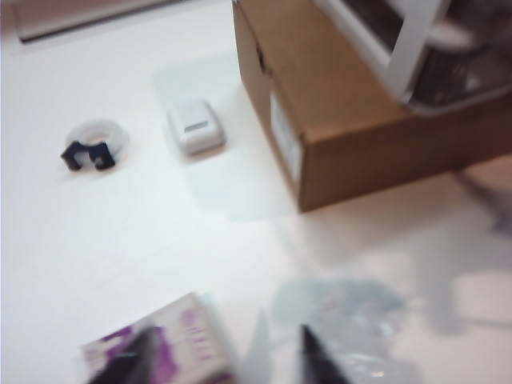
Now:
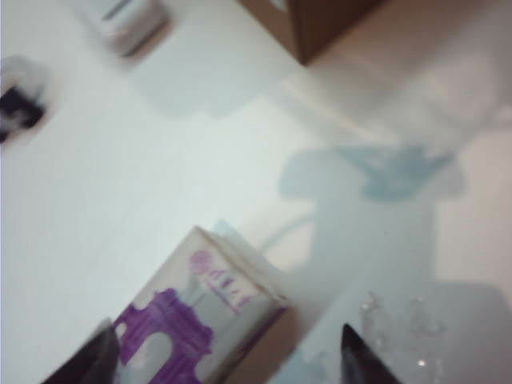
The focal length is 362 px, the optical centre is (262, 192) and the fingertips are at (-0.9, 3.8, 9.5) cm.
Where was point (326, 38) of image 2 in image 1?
[319, 203]
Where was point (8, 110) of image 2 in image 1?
[94, 155]
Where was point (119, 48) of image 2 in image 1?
[186, 149]
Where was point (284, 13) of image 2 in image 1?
[296, 180]
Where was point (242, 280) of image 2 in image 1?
[213, 342]
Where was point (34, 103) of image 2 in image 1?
[112, 157]
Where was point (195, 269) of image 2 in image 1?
[182, 321]
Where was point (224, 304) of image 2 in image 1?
[192, 353]
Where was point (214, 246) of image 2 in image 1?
[200, 311]
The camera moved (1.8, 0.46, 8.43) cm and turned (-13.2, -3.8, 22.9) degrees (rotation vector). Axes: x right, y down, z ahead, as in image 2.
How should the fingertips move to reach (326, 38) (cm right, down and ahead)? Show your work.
In image 1: (319, 203)
Lens distortion: small
Corrected for the turn = (319, 203) rotated by (13.2, 3.8, -22.9) degrees = (328, 91)
Parallax in y = 91 - 38 = 53 px
Pixels from centre = 91 - 192 = -101 px
Depth = (focal length · move down - pixels from centre · move ahead) / parallax = (362 · 0.46 - (-101) · 8.43) / 53 = (166.52 - (-851.43)) / 53 = 1017.95 / 53 = 19.2 cm
Right of the camera = (x - centre x) · depth / focal length = (326 - 262) · 19.2 / 362 = 3.4 cm
Down from the camera = (y - centre y) · depth / focal length = (38 - 192) · 19.2 / 362 = -8.2 cm
Offset = (right, down, depth) - fingertips = (3.4, -8.2, 19.2) - (-0.9, 3.8, 9.5) = (4.3, -12.0, 9.7) cm
Would the fingertips close on that exact spot? no
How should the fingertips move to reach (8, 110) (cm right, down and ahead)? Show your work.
In image 1: (94, 155)
Lens distortion: small
Corrected for the turn = (94, 155) rotated by (13.2, 3.8, -22.9) degrees = (100, 137)
Parallax in x = 100 - 8 = 92 px
Pixels from centre = 100 - 262 = -162 px
Depth = (focal length · move right - pixels from centre · move ahead) / parallax = (362 · 1.8 - (-162) · 8.43) / 92 = (651.6 - (-1365.66)) / 92 = 2017.26 / 92 = 21.9 cm
Right of the camera = (x - centre x) · depth / focal length = (8 - 262) · 21.9 / 362 = -15.4 cm
Down from the camera = (y - centre y) · depth / focal length = (110 - 192) · 21.9 / 362 = -5.0 cm
Offset = (right, down, depth) - fingertips = (-15.4, -5.0, 21.9) - (-0.9, 3.8, 9.5) = (-14.5, -8.8, 12.4) cm
Would the fingertips close on that exact spot? no
